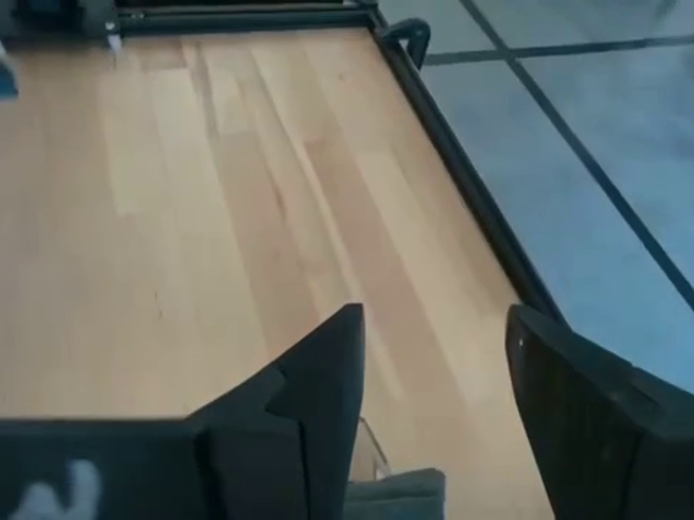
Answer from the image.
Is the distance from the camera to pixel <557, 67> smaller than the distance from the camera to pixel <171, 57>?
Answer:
no
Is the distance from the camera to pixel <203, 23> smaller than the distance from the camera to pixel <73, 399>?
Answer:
no
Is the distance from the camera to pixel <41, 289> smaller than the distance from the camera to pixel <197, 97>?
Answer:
yes
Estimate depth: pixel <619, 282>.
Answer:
about 163.3 centimeters
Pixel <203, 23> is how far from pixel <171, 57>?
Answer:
about 6.3 centimeters
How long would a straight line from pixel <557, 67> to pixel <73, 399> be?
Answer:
about 255.7 centimeters
